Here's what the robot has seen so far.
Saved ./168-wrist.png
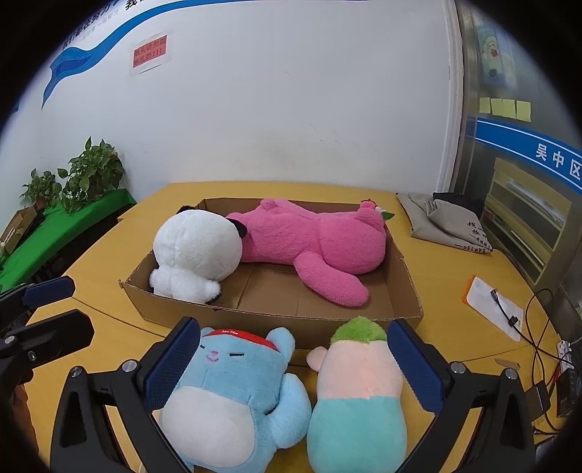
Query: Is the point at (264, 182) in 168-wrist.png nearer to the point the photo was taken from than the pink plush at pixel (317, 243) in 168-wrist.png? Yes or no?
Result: No.
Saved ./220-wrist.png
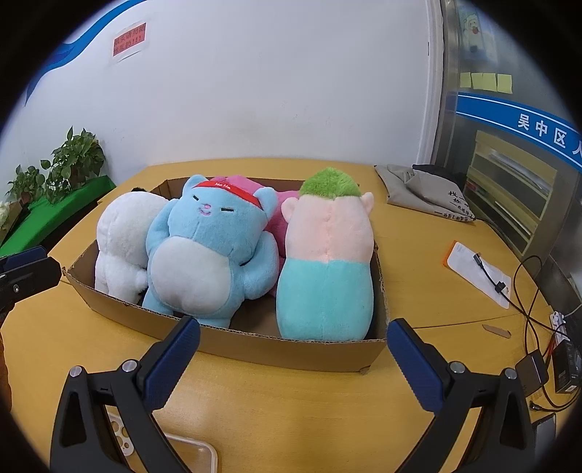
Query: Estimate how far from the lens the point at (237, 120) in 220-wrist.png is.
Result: About 74.2 cm.
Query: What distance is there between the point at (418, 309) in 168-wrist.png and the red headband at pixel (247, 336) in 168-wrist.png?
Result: About 21.6 cm.
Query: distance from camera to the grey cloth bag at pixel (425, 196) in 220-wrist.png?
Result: About 52.9 cm.
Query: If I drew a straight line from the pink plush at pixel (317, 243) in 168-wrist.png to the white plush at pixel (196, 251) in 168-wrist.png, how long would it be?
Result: About 20.0 cm.
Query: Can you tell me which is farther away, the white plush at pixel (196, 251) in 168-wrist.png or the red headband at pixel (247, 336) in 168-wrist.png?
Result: The white plush.
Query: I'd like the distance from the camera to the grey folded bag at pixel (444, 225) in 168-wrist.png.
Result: About 53.2 cm.
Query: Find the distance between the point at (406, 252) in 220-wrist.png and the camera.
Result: About 38.2 cm.
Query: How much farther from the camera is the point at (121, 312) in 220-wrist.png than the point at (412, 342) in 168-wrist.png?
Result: 12.2 cm.
